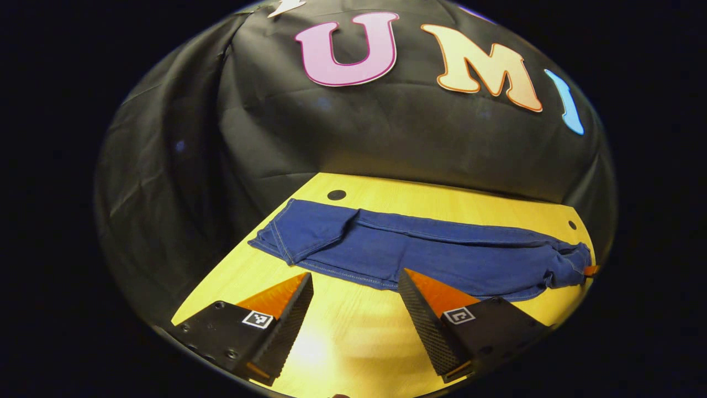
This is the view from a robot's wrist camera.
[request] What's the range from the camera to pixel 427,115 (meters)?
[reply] about 0.372 meters
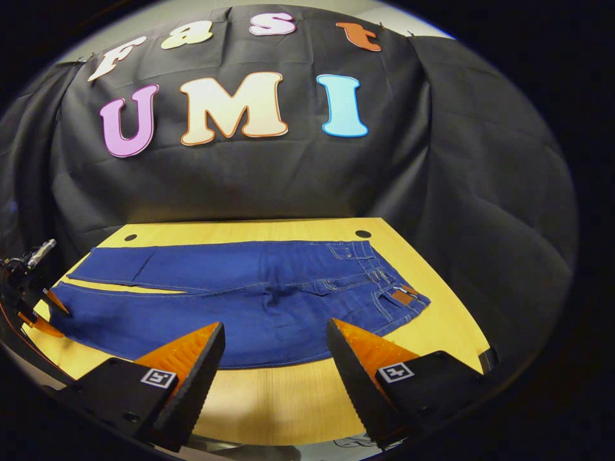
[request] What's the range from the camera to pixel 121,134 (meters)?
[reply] about 0.426 meters
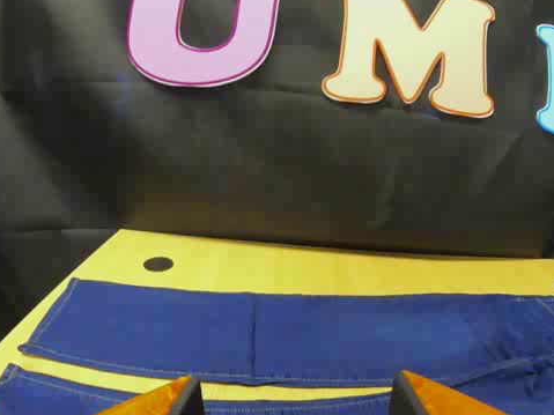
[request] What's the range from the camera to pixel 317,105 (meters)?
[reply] about 0.599 meters
